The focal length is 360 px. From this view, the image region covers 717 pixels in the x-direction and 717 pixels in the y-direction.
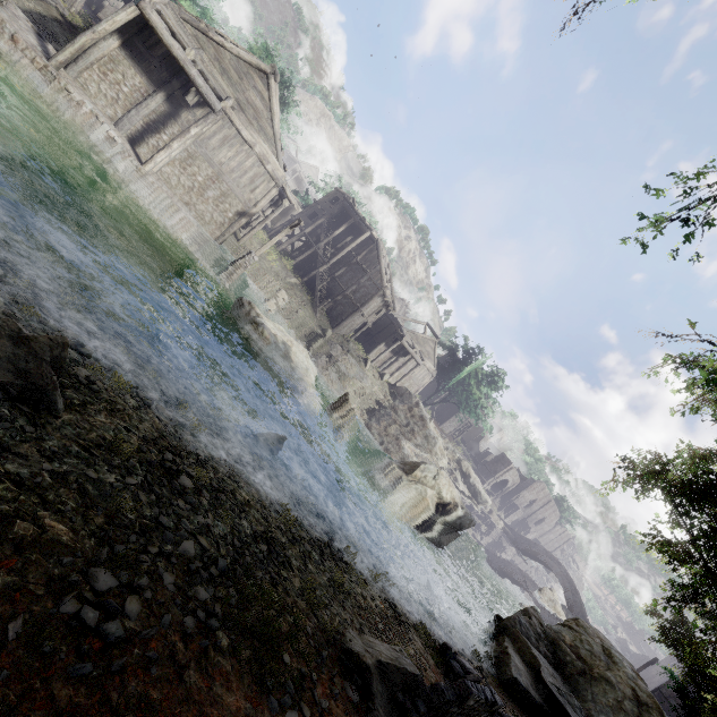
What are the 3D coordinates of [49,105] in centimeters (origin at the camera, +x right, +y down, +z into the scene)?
(-1346, -1099, 1577)

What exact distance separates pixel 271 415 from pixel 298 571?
8.25 m

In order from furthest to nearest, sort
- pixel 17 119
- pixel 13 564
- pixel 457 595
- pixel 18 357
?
1. pixel 457 595
2. pixel 17 119
3. pixel 18 357
4. pixel 13 564

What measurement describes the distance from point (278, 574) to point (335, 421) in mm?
15453

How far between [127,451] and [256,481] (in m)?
3.63

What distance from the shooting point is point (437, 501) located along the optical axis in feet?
70.1

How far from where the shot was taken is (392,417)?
129 ft

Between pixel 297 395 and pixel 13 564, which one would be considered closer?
pixel 13 564

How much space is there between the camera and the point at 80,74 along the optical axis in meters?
17.4

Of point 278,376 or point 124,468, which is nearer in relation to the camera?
point 124,468

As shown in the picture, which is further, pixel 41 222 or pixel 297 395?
pixel 297 395

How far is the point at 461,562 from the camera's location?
24.4m

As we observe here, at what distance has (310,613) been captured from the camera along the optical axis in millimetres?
5422

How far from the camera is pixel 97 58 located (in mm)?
17251

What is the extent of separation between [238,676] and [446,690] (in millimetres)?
3563

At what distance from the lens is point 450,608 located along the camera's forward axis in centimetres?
1398

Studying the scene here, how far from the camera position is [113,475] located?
4379mm

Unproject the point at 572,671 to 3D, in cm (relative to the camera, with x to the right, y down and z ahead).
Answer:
(867, 1267, 1468)

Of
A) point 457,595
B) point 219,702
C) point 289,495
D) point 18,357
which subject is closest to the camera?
point 219,702

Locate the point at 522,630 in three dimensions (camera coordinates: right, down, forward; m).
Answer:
(6.79, 11.25, 14.99)

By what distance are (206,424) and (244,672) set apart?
18.2 feet

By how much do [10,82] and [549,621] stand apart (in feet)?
194

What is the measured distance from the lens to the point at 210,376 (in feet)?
37.4
